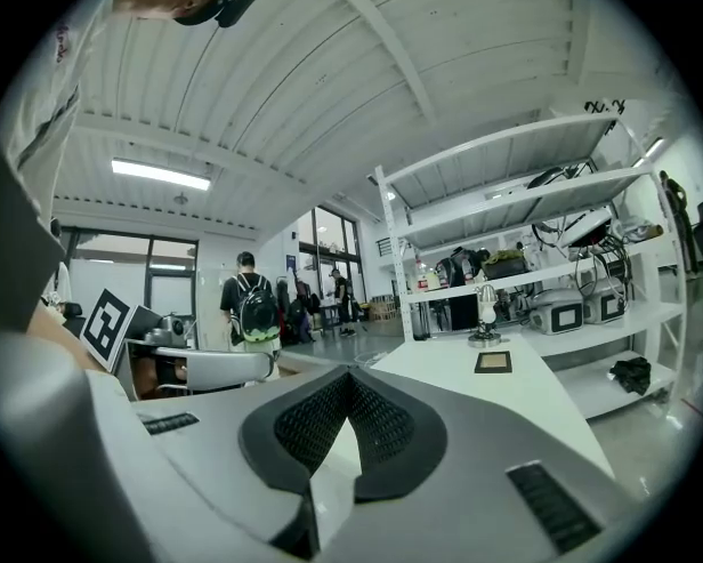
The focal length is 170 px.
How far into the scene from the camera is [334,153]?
187.1 cm

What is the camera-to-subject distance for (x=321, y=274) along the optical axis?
5.05 m

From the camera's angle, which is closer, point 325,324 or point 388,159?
point 388,159

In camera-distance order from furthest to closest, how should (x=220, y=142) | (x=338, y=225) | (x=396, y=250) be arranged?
1. (x=338, y=225)
2. (x=220, y=142)
3. (x=396, y=250)

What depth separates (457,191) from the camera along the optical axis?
1.29m

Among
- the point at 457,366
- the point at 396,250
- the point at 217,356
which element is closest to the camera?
the point at 217,356

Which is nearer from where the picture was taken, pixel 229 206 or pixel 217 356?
pixel 217 356

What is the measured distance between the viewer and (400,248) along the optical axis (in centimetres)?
105.9

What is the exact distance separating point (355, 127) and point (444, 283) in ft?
6.13

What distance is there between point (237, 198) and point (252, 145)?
113.7cm

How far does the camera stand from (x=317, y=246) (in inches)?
201.49

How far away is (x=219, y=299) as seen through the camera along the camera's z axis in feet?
7.99

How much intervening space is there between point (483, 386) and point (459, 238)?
4.244ft

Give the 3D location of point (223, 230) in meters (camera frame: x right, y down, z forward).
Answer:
(-2.580, -1.025, 2.916)

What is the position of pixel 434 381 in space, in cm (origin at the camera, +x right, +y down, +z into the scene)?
(24.3, 29.6, 44.1)

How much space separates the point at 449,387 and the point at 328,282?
488.4 centimetres

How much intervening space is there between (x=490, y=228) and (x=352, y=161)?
1.80 meters

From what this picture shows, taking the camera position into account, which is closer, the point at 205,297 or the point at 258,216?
the point at 205,297

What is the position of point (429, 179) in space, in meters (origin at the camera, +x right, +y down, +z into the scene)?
(0.600, -0.776, 1.142)

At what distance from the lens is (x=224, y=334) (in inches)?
93.92

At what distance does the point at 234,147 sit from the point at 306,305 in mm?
3186

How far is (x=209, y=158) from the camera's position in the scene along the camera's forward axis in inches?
50.80

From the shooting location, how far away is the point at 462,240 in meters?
1.30
